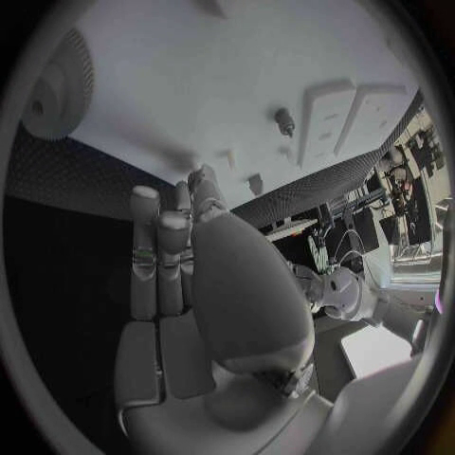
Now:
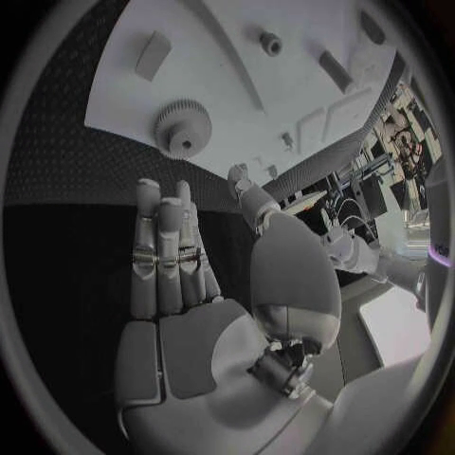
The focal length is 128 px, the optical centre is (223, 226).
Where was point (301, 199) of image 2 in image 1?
[290, 225]
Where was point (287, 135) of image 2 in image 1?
[286, 114]
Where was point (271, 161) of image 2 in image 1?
[255, 168]
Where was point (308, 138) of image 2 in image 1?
[318, 137]
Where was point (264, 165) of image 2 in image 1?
[243, 171]
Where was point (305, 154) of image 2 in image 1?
[306, 170]
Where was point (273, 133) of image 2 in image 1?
[256, 101]
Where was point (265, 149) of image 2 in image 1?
[242, 138]
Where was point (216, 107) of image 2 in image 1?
out of view
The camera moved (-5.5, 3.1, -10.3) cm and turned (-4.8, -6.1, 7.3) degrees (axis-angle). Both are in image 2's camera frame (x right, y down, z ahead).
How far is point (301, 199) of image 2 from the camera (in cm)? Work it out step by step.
Same point in image 1: (290, 225)
Lens distortion: too large to triangulate
Depth ≈ 120.4 cm
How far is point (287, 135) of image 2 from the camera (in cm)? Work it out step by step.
Same point in image 1: (286, 114)
Lens distortion: too large to triangulate
Depth ≈ 17.7 cm
